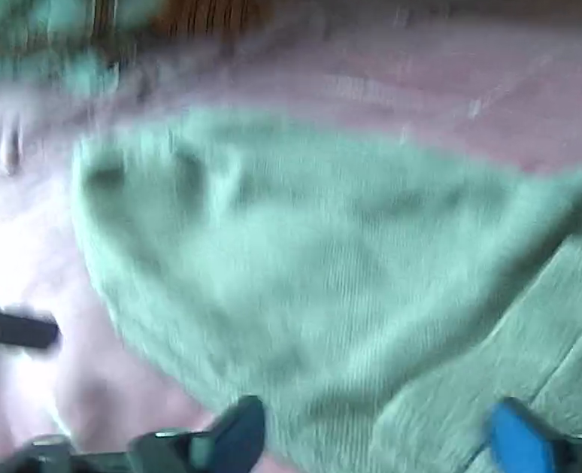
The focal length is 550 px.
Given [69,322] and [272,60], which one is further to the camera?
[272,60]

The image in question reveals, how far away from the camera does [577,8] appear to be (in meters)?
0.94

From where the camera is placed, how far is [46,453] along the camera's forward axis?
0.278 ft

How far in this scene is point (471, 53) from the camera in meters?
0.69

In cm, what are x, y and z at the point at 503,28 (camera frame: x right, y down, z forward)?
(32.6, -34.0, 80.2)

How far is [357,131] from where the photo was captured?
1.688 ft

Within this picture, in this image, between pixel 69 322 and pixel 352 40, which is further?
pixel 352 40

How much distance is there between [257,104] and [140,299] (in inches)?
16.58

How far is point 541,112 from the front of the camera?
48.3cm

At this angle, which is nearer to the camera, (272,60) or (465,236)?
(465,236)

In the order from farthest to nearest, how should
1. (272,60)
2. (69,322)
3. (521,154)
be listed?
1. (272,60)
2. (521,154)
3. (69,322)

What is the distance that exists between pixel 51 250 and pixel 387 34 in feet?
2.14

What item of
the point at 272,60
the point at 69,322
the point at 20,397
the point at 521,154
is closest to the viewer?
the point at 20,397

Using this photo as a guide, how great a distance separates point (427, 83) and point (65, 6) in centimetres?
60.5

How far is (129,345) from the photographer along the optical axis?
10.69 inches

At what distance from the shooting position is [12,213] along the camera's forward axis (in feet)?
1.55

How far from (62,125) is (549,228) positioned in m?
0.64

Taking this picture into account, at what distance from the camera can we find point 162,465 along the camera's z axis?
0.271 ft

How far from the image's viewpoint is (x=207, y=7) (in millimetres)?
921

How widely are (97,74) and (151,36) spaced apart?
0.482ft

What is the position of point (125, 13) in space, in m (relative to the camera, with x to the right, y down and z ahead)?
(-0.284, -0.368, 0.847)

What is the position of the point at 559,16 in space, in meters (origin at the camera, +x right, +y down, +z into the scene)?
(0.464, -0.408, 0.864)

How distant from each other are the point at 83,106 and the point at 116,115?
0.227 ft
